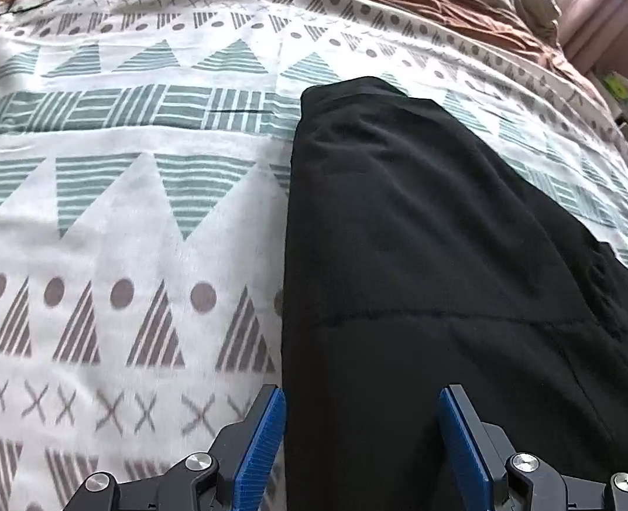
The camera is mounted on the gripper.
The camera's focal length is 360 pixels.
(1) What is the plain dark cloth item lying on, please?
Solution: A patterned bedspread or sheet.
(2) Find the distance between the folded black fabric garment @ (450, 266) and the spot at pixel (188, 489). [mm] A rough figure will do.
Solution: 131 millimetres
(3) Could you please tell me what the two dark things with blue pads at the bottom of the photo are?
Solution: They are the fingers of the gripper.
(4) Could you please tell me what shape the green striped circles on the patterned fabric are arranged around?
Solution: They're triangles, not circles.
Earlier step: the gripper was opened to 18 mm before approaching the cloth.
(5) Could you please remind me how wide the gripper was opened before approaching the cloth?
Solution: 18 mm.
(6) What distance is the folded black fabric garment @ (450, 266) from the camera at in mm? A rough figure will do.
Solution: 148 millimetres
